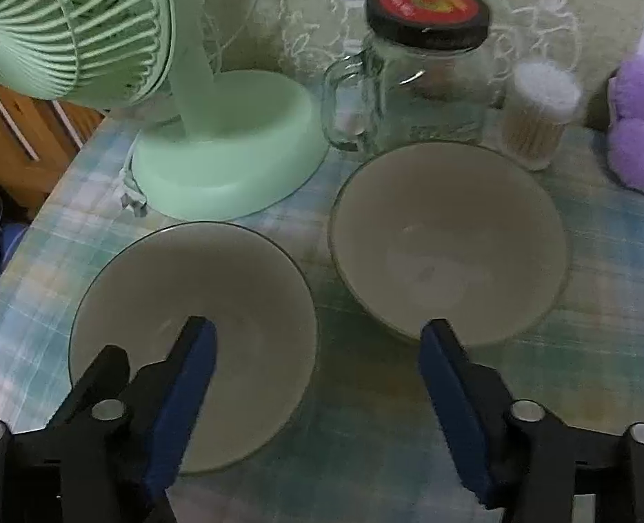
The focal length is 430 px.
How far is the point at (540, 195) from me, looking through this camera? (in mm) 210 mm
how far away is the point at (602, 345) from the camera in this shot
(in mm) 228 mm
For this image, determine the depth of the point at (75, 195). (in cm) 33.0 cm
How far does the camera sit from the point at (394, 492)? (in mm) 202 mm
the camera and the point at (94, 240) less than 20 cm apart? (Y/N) N
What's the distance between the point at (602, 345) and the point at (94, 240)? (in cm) 37.5 cm
